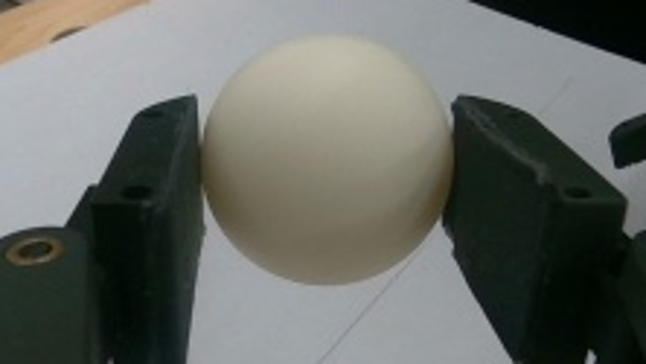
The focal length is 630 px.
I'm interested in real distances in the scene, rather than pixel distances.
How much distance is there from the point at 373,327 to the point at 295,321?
0.118ft

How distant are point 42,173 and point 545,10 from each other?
108.8 centimetres

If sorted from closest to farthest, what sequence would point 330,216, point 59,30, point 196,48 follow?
point 330,216, point 196,48, point 59,30

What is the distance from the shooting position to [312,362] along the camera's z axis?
10.62 inches

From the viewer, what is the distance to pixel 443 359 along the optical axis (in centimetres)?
27.9

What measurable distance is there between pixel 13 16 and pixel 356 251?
1.680ft

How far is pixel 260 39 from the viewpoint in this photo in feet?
1.57

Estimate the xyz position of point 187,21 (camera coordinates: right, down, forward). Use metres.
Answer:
(-0.106, -0.124, 0.488)

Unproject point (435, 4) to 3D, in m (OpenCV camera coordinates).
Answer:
(0.095, -0.152, 0.554)

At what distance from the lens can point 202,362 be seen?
10.36 inches

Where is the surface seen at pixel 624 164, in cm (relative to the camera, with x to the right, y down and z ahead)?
(15.6, -0.9, 33.8)

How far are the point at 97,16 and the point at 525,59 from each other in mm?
348

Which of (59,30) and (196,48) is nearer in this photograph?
(196,48)

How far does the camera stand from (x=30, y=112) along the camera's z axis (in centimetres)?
38.2

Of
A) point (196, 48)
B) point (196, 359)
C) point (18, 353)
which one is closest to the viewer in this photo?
point (18, 353)

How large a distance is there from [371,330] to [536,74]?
0.903 ft

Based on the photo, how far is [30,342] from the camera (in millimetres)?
59

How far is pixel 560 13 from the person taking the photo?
3.913 feet

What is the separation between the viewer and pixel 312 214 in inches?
3.92

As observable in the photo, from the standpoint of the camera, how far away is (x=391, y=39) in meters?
0.50

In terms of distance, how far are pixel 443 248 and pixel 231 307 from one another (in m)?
0.12

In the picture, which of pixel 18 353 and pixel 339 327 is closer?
pixel 18 353

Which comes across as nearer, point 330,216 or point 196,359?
point 330,216
